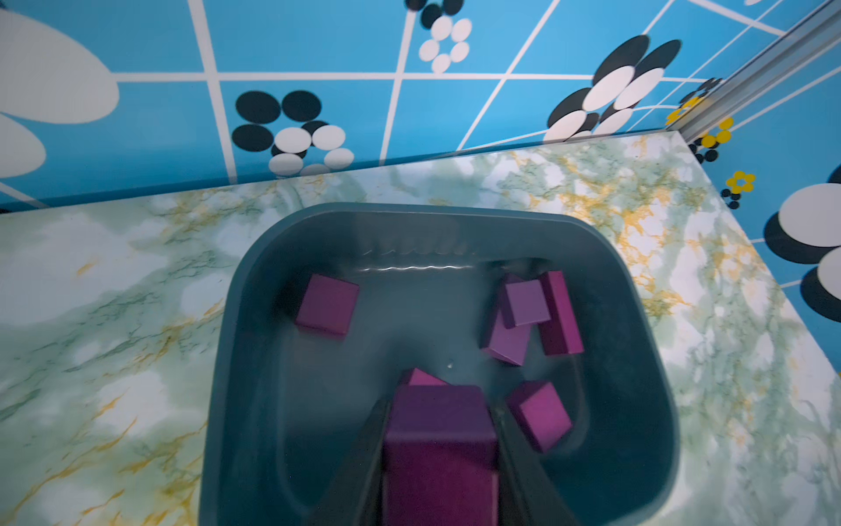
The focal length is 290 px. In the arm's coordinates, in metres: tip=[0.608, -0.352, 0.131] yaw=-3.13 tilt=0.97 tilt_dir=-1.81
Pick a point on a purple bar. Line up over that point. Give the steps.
Purple bar: at (439, 456)
Where the gripper would land: (434, 413)
Error right in the image ≈ -0.006 m
Error up in the image ≈ -0.008 m
Image right, in the arm's axes = (cos(yaw), sin(yaw)) = (cos(-3.13), sin(-3.13)) = (-1.000, -0.012)
Image up, in the arm's axes = (-sin(yaw), cos(yaw)) = (0.012, -1.000)
Move = error right × image right + error up × image up = -0.006 × (-1.000, -0.012) + (-0.008) × (0.012, -1.000) = (0.006, 0.008) m
Target = tip + move = (0.608, -0.352) + (0.006, 0.008) = (0.614, -0.344) m
Distance to move = √(0.006² + 0.008²) = 0.010 m
Lined up before moving (within 0.02 m)? 0.010 < 0.02, so yes
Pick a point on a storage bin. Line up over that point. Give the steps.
Storage bin: at (254, 319)
Where the gripper would land: (434, 413)
Error right in the image ≈ -0.071 m
Error up in the image ≈ 0.038 m
Image right, in the arm's axes = (cos(yaw), sin(yaw)) = (cos(-3.13), sin(-3.13)) = (-1.000, -0.012)
Image up, in the arm's axes = (-sin(yaw), cos(yaw)) = (0.012, -1.000)
Move = error right × image right + error up × image up = -0.071 × (-1.000, -0.012) + 0.038 × (0.012, -1.000) = (0.071, -0.037) m
Target = tip + move = (0.608, -0.352) + (0.071, -0.037) = (0.679, -0.389) m
Distance to move = √(0.071² + (-0.037)²) = 0.080 m
Lined up before moving (within 0.02 m)? 0.080 ≥ 0.02, so no
